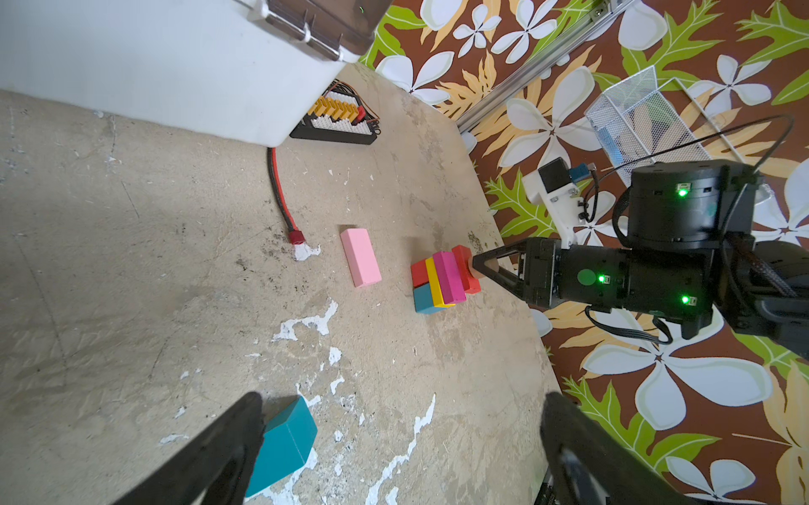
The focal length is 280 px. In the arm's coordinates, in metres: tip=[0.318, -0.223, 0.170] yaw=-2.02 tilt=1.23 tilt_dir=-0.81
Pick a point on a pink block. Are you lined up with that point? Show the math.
Pink block: pixel (366, 276)
Going straight down, the gripper lands at: (228, 438)
Offset right in the picture ≈ 0.088 m
Offset up in the picture ≈ 0.141 m
Picture right, in the arm's axes = (cos(yaw), sin(yaw)) = (cos(-2.02), sin(-2.02)) = (-0.434, -0.901)
Picture up, in the arm's axes = (-sin(yaw), cos(yaw)) = (0.901, -0.434)
Move = offset right × picture right + offset up × picture up = 0.088 × (-0.434, -0.901) + 0.141 × (0.901, -0.434) = (0.089, -0.140) m
Goal = tip + move = (0.318, -0.223) + (0.089, -0.140) = (0.407, -0.363) m
Length of the move = √(0.089² + (-0.140)²) = 0.166 m
Lined up (within 0.02 m)? 0.166 ≥ 0.02, so no
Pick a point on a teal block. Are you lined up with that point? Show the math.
Teal block: pixel (290, 432)
Going straight down, the gripper lands at: (228, 438)
Offset right in the picture ≈ 0.028 m
Offset up in the picture ≈ 0.004 m
Picture right, in the arm's axes = (cos(yaw), sin(yaw)) = (cos(-2.02), sin(-2.02)) = (-0.434, -0.901)
Picture up, in the arm's axes = (-sin(yaw), cos(yaw)) = (0.901, -0.434)
Move = offset right × picture right + offset up × picture up = 0.028 × (-0.434, -0.901) + 0.004 × (0.901, -0.434) = (-0.009, -0.027) m
Goal = tip + move = (0.318, -0.223) + (-0.009, -0.027) = (0.309, -0.250) m
Length of the move = √((-0.009)² + (-0.027)²) = 0.028 m
Lined up (within 0.02 m)? 0.028 ≥ 0.02, so no
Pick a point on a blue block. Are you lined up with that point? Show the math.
Blue block: pixel (422, 295)
Going straight down, the gripper lands at: (228, 438)
Offset right in the picture ≈ 0.179 m
Offset up in the picture ≈ 0.151 m
Picture right, in the arm's axes = (cos(yaw), sin(yaw)) = (cos(-2.02), sin(-2.02)) = (-0.434, -0.901)
Picture up, in the arm's axes = (-sin(yaw), cos(yaw)) = (0.901, -0.434)
Move = offset right × picture right + offset up × picture up = 0.179 × (-0.434, -0.901) + 0.151 × (0.901, -0.434) = (0.058, -0.227) m
Goal = tip + move = (0.318, -0.223) + (0.058, -0.227) = (0.376, -0.450) m
Length of the move = √(0.058² + (-0.227)²) = 0.234 m
Lined up (within 0.02 m)? 0.234 ≥ 0.02, so no
